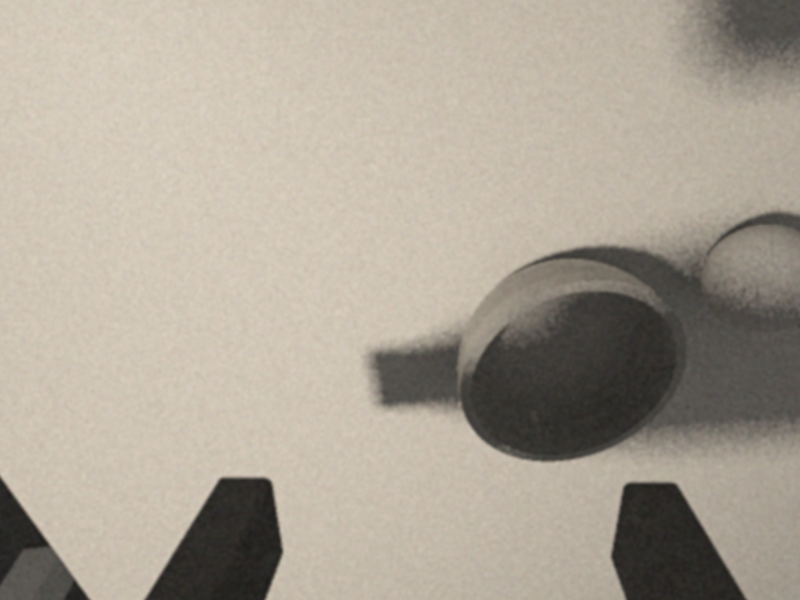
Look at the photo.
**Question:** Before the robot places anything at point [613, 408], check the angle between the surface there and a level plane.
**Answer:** about 81 deg

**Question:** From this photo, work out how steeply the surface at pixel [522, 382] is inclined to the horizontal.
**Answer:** about 0 deg

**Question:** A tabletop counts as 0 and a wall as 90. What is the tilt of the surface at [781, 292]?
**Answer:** about 26 deg

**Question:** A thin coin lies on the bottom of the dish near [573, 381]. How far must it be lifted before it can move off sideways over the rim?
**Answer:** about 1.6 cm

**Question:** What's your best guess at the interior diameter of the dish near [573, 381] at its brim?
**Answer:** about 5.2 cm

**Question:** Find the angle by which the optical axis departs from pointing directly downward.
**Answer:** about 30 deg

